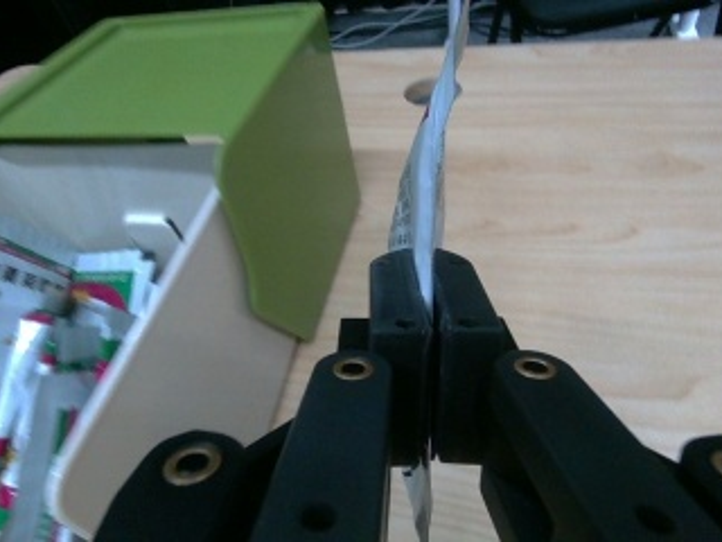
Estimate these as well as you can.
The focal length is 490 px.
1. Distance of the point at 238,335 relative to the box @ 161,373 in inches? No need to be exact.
2 inches.
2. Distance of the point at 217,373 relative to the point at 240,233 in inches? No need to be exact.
2 inches.
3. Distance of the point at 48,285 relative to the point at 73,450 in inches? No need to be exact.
6 inches.
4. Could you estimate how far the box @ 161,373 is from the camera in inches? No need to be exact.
6 inches.
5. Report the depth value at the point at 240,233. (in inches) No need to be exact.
7 inches.
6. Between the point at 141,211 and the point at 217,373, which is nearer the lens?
The point at 217,373.
